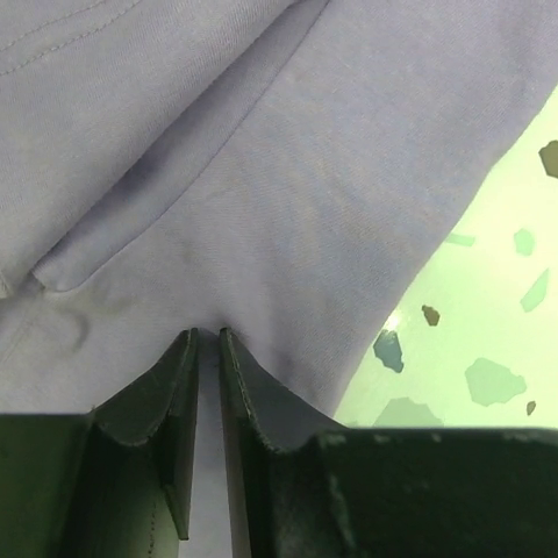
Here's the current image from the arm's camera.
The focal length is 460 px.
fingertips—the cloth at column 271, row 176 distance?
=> approx. 0.056 m
